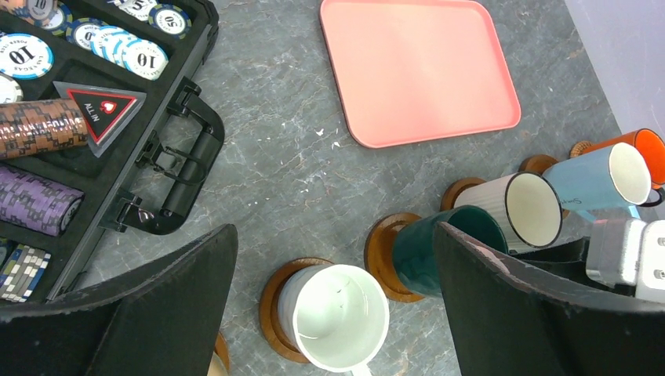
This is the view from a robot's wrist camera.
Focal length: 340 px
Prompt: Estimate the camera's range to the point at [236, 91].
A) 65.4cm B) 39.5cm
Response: B

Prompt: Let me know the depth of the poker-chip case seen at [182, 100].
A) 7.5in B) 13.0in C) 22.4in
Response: B

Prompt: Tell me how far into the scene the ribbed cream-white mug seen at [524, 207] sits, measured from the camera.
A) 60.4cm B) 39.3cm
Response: B

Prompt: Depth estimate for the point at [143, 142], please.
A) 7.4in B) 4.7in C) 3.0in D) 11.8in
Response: D

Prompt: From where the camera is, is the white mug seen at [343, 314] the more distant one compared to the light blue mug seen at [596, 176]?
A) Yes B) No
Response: B

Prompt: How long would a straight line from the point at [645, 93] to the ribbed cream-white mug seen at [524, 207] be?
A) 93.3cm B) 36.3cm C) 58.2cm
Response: C

